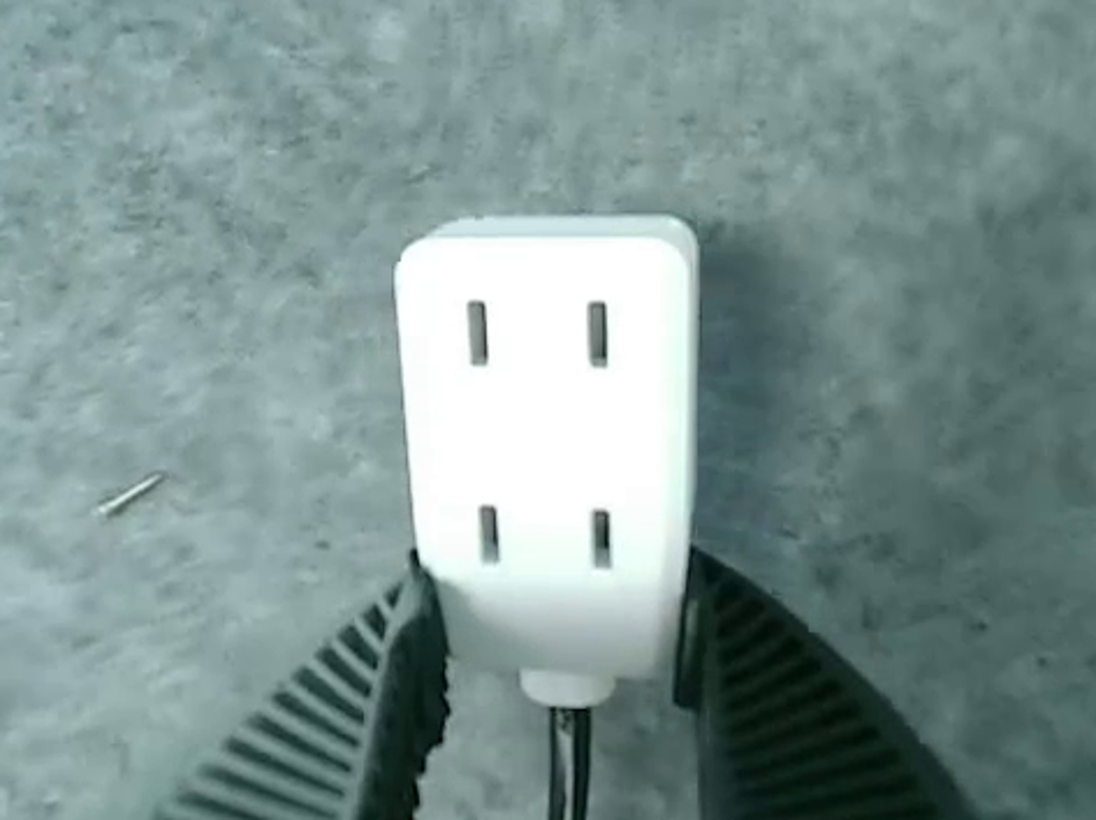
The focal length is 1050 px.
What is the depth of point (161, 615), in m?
0.15
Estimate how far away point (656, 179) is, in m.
0.14
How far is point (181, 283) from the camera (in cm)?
14.4
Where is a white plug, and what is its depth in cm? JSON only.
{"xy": [548, 327], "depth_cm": 10.6}
